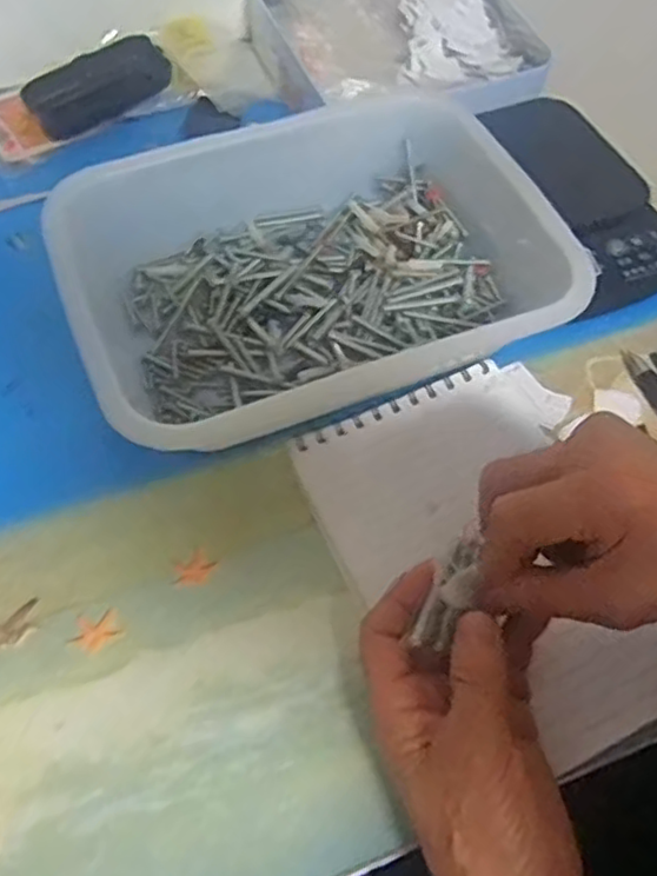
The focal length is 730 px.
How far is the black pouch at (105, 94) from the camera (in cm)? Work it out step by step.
Opposite edges: (34, 117), (164, 53)
Physical size ≈ 11.1 cm
Size in the image = √((164 - 34)² + (117 - 53)²) = 145 px
Distance = focal length × physical size / size in the image = 730 × 11.1 / 145 = 55.9 cm
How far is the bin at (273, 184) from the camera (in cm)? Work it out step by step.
Opposite edges: (76, 348), (541, 191)
Physical size ≈ 30.7 cm
Size in the image = √((541 - 76)² + (348 - 191)²) = 491 px
Distance = focal length × physical size / size in the image = 730 × 30.7 / 491 = 45.6 cm
